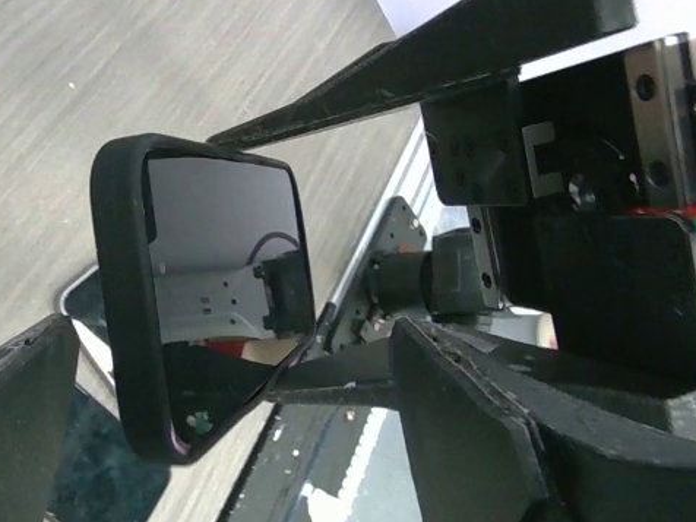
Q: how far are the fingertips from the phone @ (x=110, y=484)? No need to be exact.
12 in.

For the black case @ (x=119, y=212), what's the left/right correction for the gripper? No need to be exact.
1 in to the left.

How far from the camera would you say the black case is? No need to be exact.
5 in.

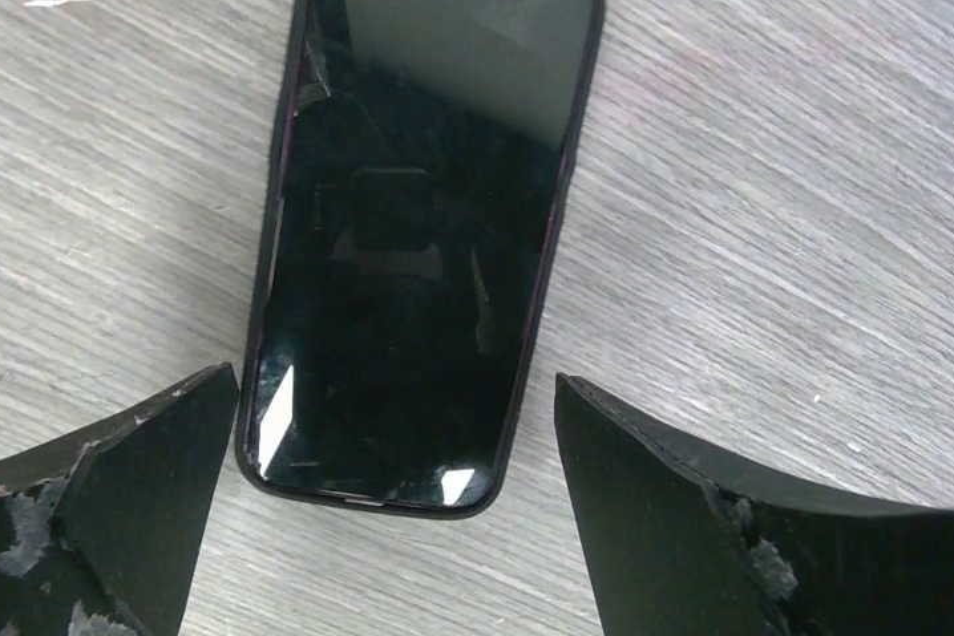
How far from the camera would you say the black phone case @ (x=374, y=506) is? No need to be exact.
7 in.

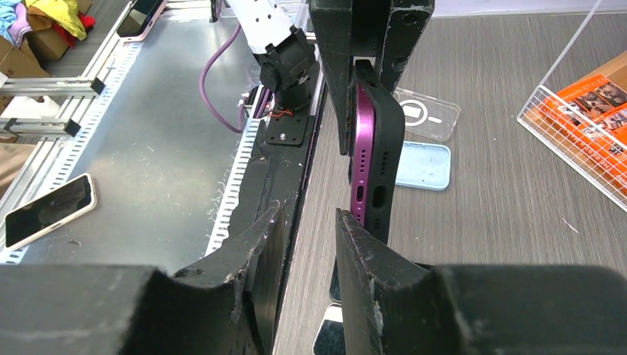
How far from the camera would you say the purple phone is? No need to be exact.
5 in.

